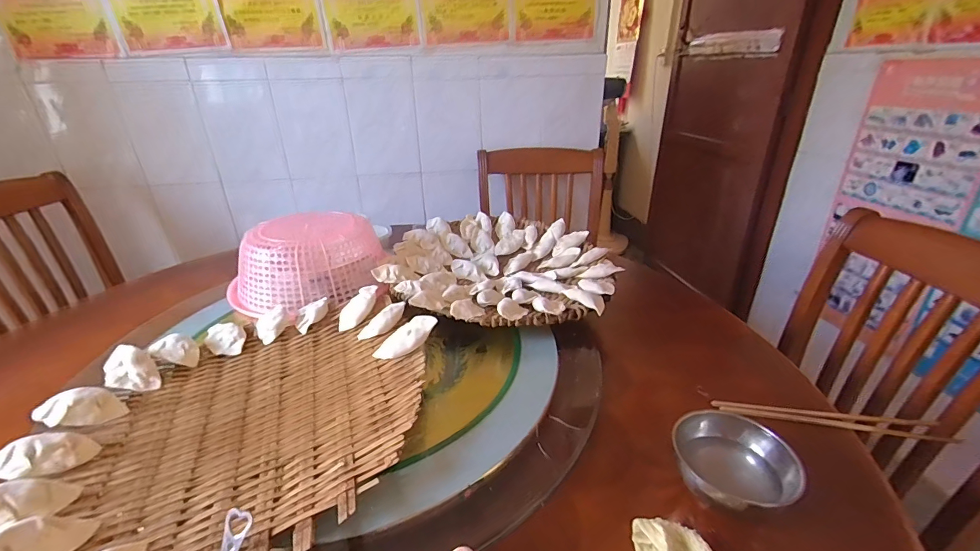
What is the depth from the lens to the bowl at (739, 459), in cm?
42.0
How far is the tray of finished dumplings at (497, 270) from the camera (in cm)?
74.6
